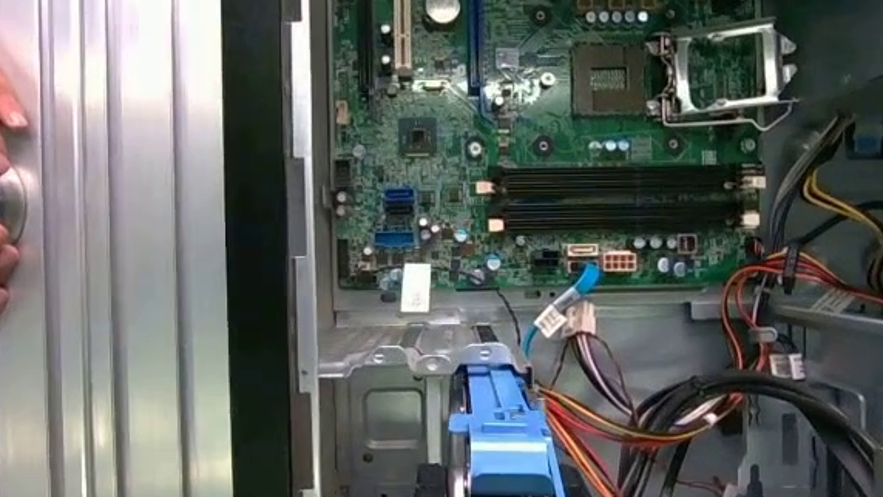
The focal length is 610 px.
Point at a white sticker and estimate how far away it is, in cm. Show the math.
Position in the image: (417, 277)
Endpoints: (416, 264), (416, 312)
Span in the image = 312 - 264 = 48 px
Actual span ≈ 2.4 cm
Distance = focal length × actual span / span in the image = 610 × 2.4 / 48 = 30.5 cm
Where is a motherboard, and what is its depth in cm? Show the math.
Position in the image: (507, 6)
Endpoints: (331, 83), (674, 81)
Span in the image = √((674 - 331)² + (83 - 81)²) = 343 px
Actual span ≈ 19.6 cm
Distance = focal length × actual span / span in the image = 610 × 19.6 / 343 = 34.9 cm
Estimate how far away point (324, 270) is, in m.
0.331
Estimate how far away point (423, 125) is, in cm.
35.0
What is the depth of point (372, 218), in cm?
35.0
